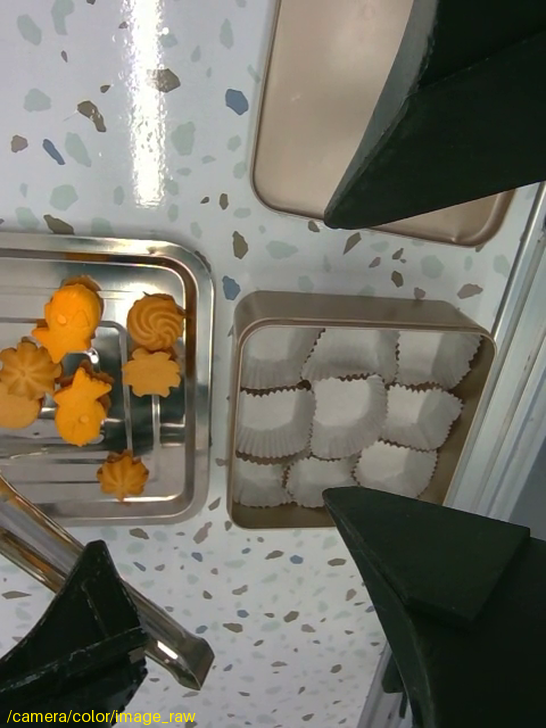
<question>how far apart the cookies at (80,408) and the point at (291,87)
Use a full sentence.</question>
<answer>As the crow flies, the cookies at (80,408) to the point at (291,87) is 10.6 in.</answer>
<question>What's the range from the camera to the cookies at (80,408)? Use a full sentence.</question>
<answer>In camera coordinates, the cookies at (80,408) have a depth of 13.3 in.</answer>
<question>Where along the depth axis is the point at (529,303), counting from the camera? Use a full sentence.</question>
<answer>Relative to the camera, the point at (529,303) sits at a depth of 14.4 in.</answer>
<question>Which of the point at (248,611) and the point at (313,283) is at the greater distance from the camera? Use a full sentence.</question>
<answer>Between the point at (313,283) and the point at (248,611), the one that lies farther from the camera is the point at (248,611).</answer>
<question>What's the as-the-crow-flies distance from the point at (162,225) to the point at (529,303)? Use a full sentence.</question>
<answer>As the crow flies, the point at (162,225) to the point at (529,303) is 11.6 in.</answer>
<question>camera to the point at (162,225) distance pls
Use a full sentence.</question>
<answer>The point at (162,225) has a depth from the camera of 11.9 in.</answer>
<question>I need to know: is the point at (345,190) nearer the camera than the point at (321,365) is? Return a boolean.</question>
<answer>true</answer>
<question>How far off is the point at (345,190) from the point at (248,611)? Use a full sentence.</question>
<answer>The distance from the point at (248,611) to the point at (345,190) is 20.0 in.</answer>
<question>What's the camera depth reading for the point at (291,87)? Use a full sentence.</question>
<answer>The estimated depth of the point at (291,87) from the camera is 10.8 in.</answer>
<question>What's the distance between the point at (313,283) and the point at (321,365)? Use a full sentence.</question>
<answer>The real-world distance between the point at (313,283) and the point at (321,365) is approximately 2.5 in.</answer>
